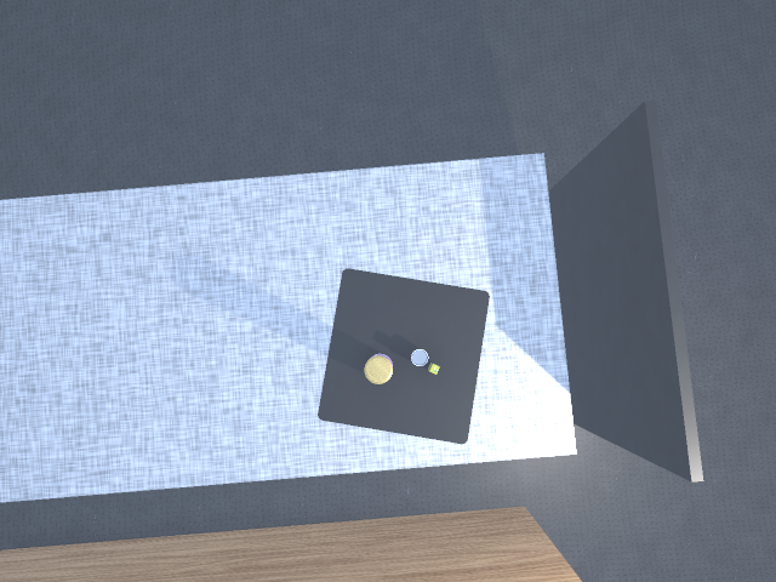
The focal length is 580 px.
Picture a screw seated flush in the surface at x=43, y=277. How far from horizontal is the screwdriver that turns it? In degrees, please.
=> 90
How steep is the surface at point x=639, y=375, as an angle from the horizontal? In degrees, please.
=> 90
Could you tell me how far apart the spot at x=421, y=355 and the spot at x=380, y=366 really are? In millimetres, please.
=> 153
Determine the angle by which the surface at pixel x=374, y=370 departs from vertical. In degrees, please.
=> 89
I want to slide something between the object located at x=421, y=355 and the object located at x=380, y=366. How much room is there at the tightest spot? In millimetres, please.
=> 40
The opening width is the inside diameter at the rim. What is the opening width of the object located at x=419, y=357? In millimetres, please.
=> 33
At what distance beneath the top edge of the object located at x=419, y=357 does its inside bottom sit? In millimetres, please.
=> 20
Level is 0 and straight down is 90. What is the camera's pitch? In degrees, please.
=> 86
